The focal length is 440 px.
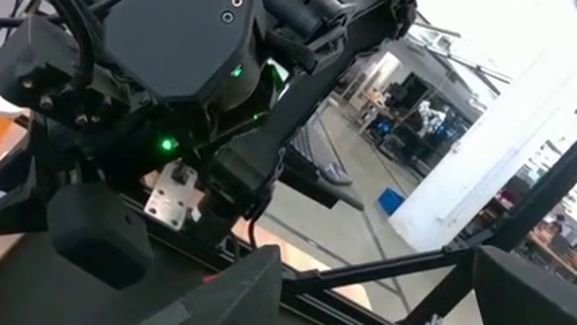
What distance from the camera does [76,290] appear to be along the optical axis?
0.421 meters

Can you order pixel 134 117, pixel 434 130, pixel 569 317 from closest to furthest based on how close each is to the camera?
1. pixel 569 317
2. pixel 134 117
3. pixel 434 130

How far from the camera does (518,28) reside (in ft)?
14.811

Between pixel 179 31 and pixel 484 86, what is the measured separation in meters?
5.329

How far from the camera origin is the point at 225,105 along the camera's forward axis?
0.252 metres

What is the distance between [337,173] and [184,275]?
25.64 inches

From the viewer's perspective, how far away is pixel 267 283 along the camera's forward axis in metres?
0.090

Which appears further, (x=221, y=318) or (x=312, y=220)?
(x=312, y=220)

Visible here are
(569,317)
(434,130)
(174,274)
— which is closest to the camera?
(569,317)

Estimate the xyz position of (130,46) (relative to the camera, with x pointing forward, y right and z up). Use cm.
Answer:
(21.1, -7.1, 5.2)

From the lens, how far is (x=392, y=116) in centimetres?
541.7

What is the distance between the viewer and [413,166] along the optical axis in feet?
17.595

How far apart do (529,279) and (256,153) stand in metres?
0.482

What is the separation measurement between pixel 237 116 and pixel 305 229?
2982mm

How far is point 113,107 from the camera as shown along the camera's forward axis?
265mm

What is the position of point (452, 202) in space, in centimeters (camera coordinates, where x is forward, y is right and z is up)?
(406.6, 158.6, -39.0)

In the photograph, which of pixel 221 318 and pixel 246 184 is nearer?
pixel 221 318

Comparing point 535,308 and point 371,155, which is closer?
point 535,308

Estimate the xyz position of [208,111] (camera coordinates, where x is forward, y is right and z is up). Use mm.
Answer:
(255, -44, 28)

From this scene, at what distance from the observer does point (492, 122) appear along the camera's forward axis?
12.975 feet

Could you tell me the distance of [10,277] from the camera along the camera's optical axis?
393 millimetres

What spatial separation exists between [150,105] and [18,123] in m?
0.324

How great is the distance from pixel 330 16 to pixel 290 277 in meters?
0.415
